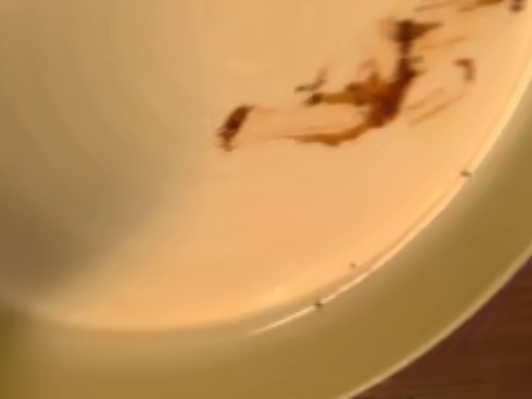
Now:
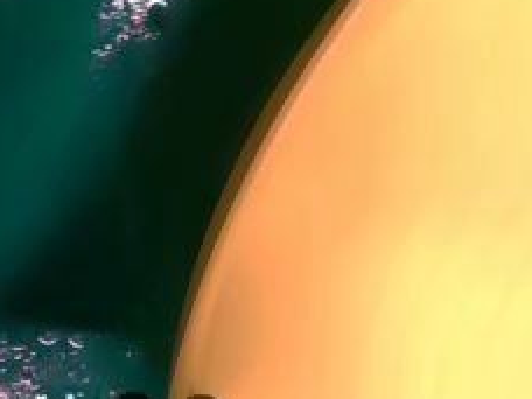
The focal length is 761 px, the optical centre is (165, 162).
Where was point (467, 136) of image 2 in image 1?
out of view
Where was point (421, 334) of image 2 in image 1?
out of view
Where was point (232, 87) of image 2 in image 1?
out of view
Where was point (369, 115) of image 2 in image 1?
out of view
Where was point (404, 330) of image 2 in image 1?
out of view
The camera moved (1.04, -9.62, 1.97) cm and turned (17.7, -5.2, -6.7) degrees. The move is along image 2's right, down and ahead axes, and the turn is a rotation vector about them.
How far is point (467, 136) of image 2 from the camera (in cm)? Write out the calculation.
Match in image 1: out of view, so can't triangulate
Depth by eye ≈ 10.5 cm
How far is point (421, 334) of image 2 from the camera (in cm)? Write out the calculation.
Match in image 1: out of view, so can't triangulate
Depth by eye ≈ 11.2 cm
